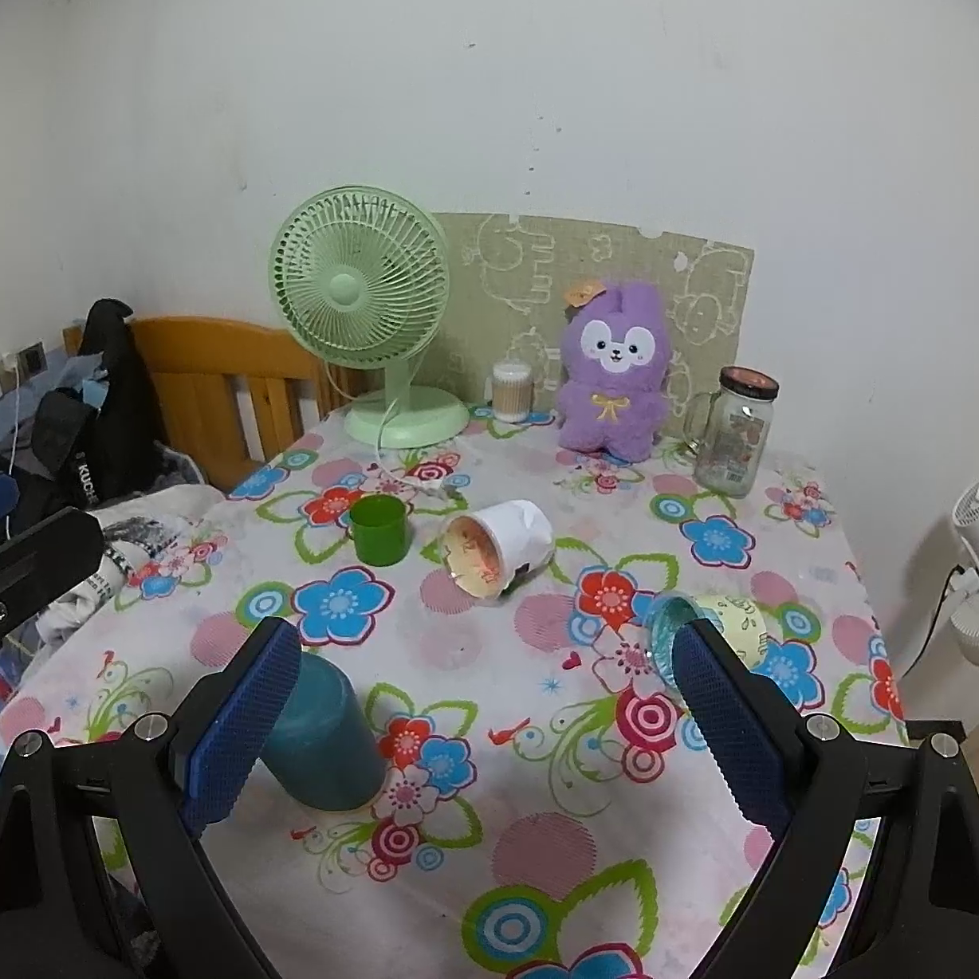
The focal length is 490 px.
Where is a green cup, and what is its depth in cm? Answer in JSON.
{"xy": [376, 516], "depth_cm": 44.8}
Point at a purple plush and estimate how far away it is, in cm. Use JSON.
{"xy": [615, 351], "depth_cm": 56.5}
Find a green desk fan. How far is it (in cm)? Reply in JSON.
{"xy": [359, 257], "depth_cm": 46.1}
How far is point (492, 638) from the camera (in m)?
0.369
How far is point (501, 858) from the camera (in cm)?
22.1
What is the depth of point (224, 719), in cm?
7.3
